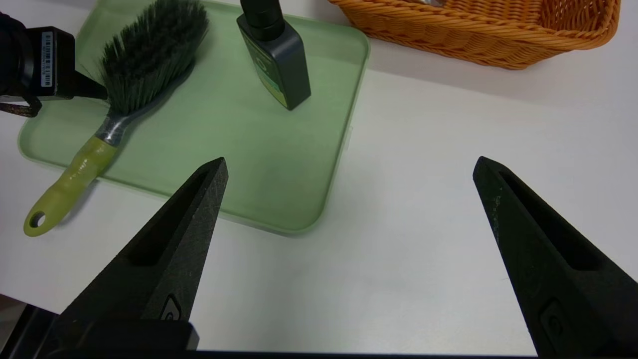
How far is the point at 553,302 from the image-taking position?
7.1 centimetres

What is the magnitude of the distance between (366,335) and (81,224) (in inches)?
13.00

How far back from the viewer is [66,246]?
0.352m

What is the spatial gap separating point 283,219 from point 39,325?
0.375 m

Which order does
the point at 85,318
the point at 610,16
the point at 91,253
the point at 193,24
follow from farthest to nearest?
1. the point at 193,24
2. the point at 91,253
3. the point at 610,16
4. the point at 85,318

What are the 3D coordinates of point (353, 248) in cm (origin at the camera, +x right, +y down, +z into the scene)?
(3.3, 6.9, 33.5)

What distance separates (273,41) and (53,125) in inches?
12.32

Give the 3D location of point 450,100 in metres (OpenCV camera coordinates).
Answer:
(0.152, -0.095, 0.381)

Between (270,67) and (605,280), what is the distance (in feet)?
0.985

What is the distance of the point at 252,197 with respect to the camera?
0.356m

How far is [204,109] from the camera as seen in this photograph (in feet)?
1.290

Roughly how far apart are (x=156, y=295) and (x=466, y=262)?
12.62 inches

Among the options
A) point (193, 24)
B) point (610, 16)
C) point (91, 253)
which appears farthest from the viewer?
point (193, 24)

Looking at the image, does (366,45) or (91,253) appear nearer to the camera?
(91,253)

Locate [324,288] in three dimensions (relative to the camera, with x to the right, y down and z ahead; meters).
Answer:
(0.003, 0.108, 0.325)

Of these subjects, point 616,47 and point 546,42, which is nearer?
point 546,42

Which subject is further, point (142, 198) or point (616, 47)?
point (616, 47)

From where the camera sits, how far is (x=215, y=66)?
0.411 m

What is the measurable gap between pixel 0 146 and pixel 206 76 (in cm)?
26.4

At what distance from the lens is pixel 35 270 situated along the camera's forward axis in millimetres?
346

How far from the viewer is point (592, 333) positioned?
60 mm

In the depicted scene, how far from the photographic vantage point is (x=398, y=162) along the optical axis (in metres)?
0.361

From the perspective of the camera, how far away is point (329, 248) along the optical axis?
13.25 inches
